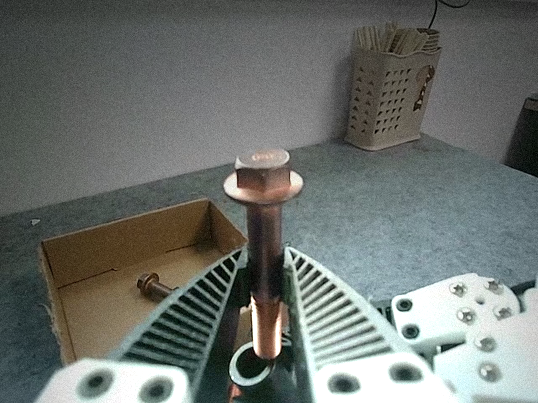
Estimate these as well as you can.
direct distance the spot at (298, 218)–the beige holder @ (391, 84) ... 29.4 cm
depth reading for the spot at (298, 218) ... 46.3 cm
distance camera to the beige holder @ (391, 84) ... 60.0 cm
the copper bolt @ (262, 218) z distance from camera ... 10.7 cm
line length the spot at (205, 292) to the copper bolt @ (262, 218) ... 2.6 cm
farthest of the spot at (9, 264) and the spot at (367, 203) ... The spot at (367, 203)
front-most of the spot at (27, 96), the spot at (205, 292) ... The spot at (205, 292)
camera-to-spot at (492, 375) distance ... 11.0 cm
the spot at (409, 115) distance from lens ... 67.0 cm
